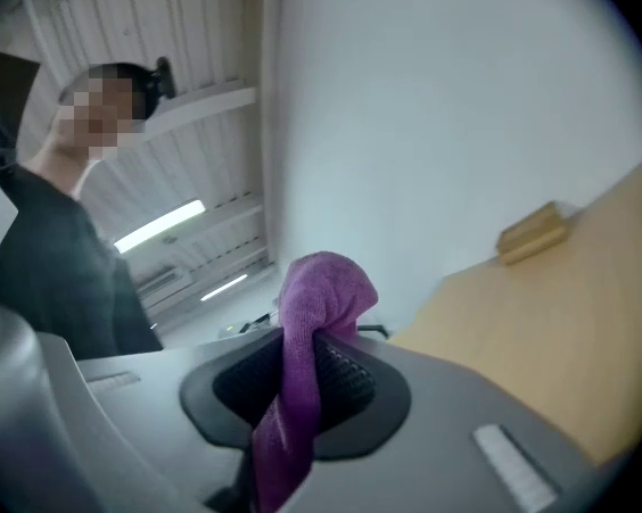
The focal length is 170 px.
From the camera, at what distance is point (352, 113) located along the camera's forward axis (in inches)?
26.73

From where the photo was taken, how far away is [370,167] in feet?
2.620

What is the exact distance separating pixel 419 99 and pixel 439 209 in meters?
0.430

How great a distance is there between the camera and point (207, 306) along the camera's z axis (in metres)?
3.439

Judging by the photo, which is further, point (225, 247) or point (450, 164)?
point (225, 247)

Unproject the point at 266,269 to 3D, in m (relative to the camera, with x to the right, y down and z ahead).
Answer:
(-1.255, 0.302, 3.891)

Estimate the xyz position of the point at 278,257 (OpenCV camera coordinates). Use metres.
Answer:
(-0.816, 0.026, 3.232)

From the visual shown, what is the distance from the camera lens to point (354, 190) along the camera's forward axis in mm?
972

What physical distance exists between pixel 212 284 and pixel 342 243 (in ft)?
11.411

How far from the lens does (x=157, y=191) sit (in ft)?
4.364

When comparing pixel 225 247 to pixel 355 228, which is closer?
pixel 355 228

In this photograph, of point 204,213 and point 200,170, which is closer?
point 200,170

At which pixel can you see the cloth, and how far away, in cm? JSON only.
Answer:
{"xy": [322, 288], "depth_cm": 10.6}

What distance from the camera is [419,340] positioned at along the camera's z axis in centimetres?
48.3

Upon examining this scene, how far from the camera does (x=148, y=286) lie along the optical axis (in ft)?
7.397

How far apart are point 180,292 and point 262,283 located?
184.5 cm

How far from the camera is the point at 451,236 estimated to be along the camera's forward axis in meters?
0.639

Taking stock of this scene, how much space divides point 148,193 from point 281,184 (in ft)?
4.992
